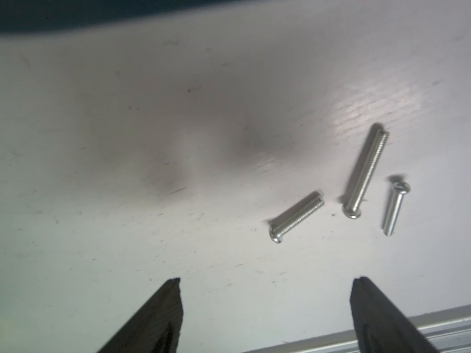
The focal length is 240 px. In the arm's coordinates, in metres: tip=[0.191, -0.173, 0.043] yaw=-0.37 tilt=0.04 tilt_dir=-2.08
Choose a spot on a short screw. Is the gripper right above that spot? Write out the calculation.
Short screw: pixel (399, 186)
Spot straight below the gripper: (270, 220)
Gap right in the image ≈ 0.062 m
Gap up in the image ≈ 0.022 m
Image right, in the arm's axes = (cos(yaw), sin(yaw)) = (cos(-0.37), sin(-0.37)) = (0.932, -0.362)
Image up, in the arm's axes = (-sin(yaw), cos(yaw)) = (0.362, 0.932)
Move = gap right × image right + gap up × image up = 0.062 × (0.932, -0.362) + 0.022 × (0.362, 0.932) = (0.066, -0.002) m
New position = tip + move = (0.191, -0.173) + (0.066, -0.002) = (0.257, -0.175) m
Length of the move = √(0.066² + (-0.002)²) = 0.066 m
Lined up (within 0.02 m)? 0.066 ≥ 0.02, so no
